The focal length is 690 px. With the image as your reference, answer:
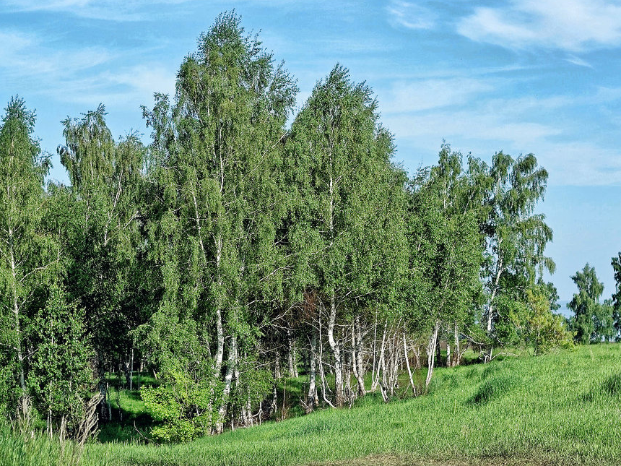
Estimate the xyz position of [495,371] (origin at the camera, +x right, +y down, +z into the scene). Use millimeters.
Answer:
(8482, 6360, 32035)

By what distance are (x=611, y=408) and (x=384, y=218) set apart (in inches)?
631

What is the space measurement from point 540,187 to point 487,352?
41.7 feet

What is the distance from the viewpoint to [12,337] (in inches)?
1179

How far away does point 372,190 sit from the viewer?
3527cm

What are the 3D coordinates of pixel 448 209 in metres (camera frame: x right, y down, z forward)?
(9.48, -1.64, 47.96)

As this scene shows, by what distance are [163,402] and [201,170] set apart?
10424mm

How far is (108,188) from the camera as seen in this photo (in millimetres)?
39332

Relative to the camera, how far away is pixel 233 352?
31.5 m

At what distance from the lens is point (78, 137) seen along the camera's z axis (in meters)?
41.4

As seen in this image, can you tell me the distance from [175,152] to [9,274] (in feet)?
30.2

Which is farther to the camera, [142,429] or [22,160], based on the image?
[142,429]

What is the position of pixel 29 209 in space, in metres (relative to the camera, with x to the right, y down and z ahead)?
(-12.82, -1.06, 30.99)

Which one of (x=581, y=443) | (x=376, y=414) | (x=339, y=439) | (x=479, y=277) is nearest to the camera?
(x=581, y=443)

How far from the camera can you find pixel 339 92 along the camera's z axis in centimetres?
3615

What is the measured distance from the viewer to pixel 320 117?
35.9 m

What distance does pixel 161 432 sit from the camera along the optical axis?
2855 centimetres

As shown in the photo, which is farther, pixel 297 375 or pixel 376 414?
pixel 297 375

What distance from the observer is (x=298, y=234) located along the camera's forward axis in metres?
32.0

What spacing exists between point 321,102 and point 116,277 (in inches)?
548

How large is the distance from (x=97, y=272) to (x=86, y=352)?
17.7 ft

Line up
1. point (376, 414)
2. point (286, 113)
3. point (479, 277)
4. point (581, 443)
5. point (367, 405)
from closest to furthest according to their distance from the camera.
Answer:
point (581, 443), point (376, 414), point (367, 405), point (286, 113), point (479, 277)
